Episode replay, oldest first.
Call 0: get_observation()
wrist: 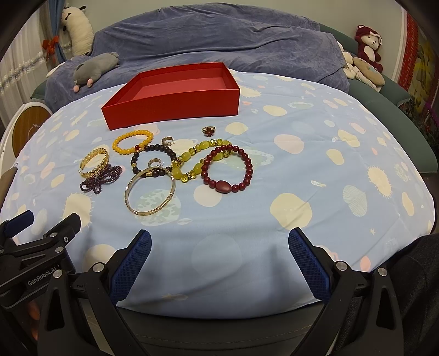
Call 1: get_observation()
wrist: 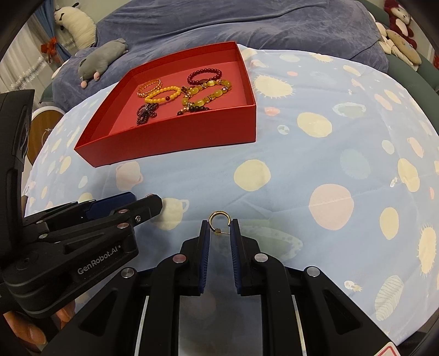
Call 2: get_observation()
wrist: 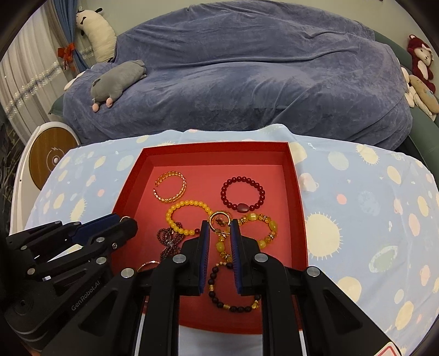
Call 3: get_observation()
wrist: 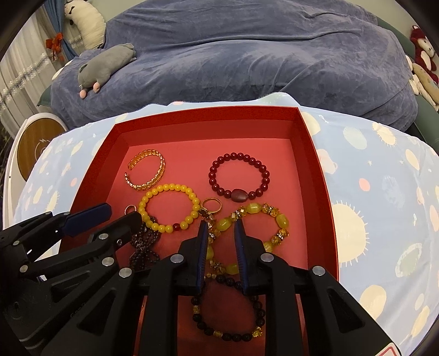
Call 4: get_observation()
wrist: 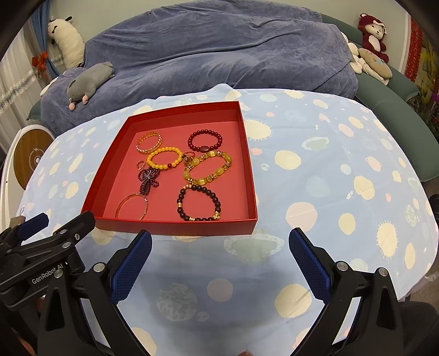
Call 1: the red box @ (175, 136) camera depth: 16.7 cm
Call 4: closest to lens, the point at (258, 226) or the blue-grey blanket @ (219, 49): The point at (258, 226)
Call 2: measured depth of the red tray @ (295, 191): 19.3 cm
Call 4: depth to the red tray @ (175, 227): 19.0 cm
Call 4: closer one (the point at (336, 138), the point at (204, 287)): The point at (204, 287)
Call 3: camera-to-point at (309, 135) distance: 13.7 cm
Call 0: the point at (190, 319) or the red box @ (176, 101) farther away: The red box @ (176, 101)
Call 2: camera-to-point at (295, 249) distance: 17.6 cm
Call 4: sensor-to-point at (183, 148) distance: 30.7 cm
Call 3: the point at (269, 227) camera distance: 14.8 cm
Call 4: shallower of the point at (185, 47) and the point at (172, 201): The point at (172, 201)
